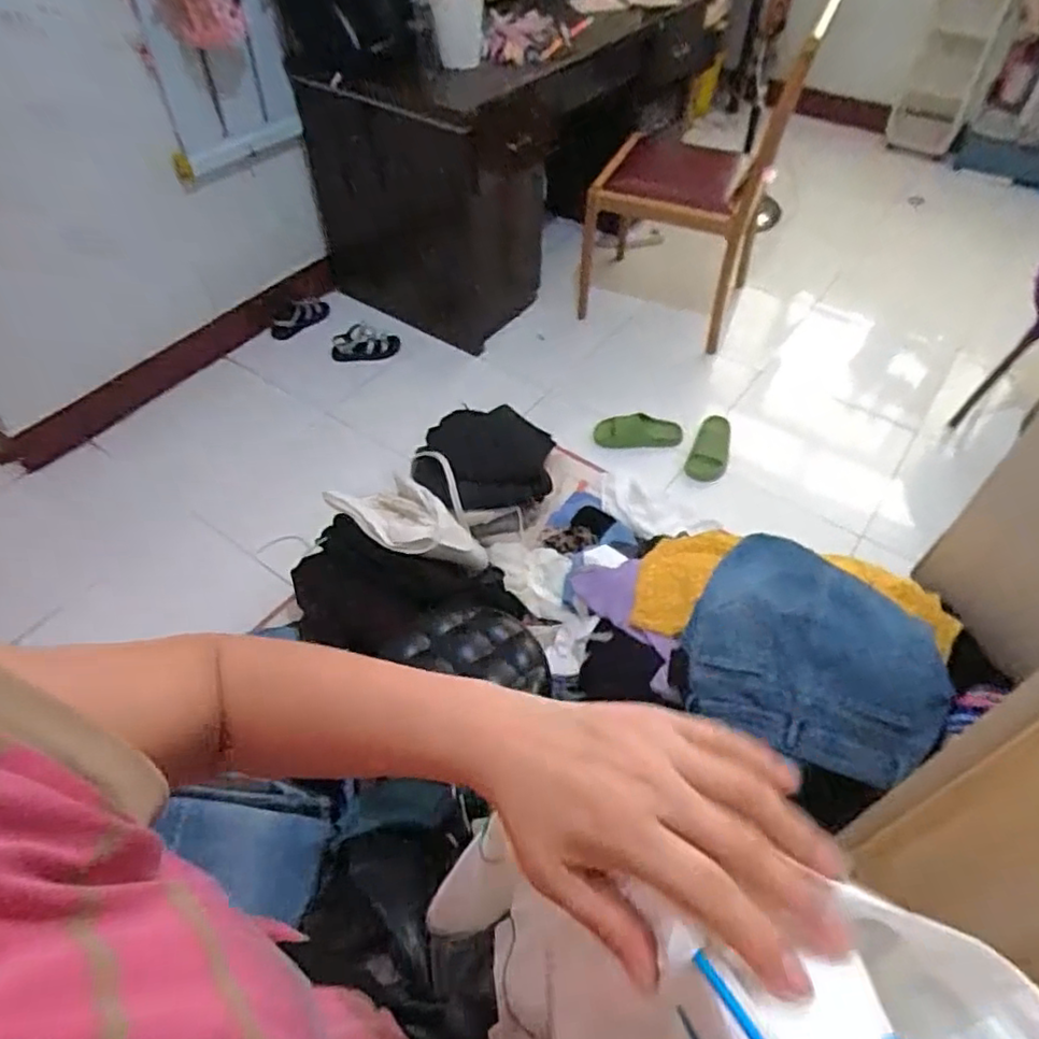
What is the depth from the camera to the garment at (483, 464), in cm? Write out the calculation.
Edge pixels: (415, 455), (550, 454)
True span across the view ≈ 35.1 cm
Span in pixels = √((550 - 415)² + (455 - 454)²) = 135 px
Focal length ≈ 680 px
Depth = focal length × true span / span in pixels = 680 × 35.1 / 135 = 176.8 cm
